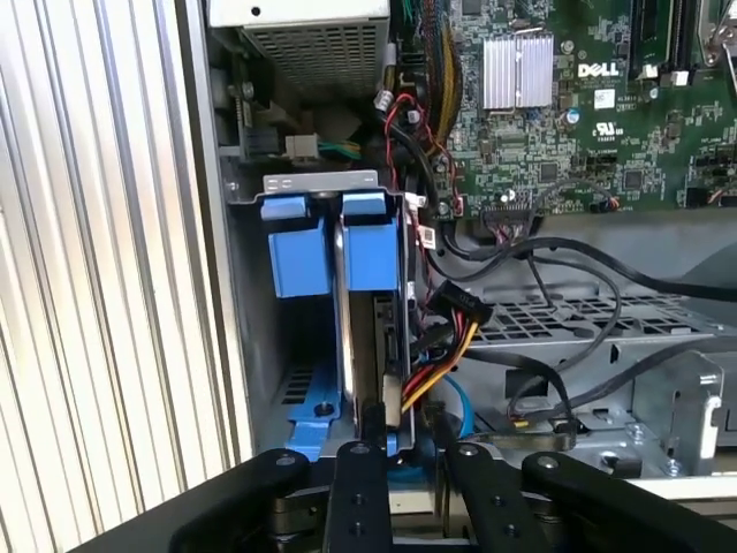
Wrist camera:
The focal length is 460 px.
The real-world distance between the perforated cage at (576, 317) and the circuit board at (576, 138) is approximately 12.0 cm.
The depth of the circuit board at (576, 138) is 30.5 cm.
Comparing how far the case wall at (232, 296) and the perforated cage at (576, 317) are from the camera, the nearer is the case wall.
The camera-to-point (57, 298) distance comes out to 33.9 cm.
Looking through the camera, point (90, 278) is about 33.6 cm away.
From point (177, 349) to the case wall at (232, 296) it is 20.0 cm.
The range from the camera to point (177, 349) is 34.8 cm.
